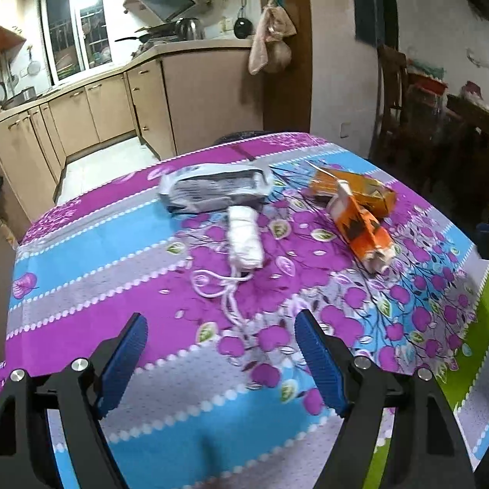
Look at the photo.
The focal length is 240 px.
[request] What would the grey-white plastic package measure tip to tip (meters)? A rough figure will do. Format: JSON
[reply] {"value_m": 0.12}
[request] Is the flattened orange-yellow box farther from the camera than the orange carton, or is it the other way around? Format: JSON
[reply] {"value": "flattened orange-yellow box"}
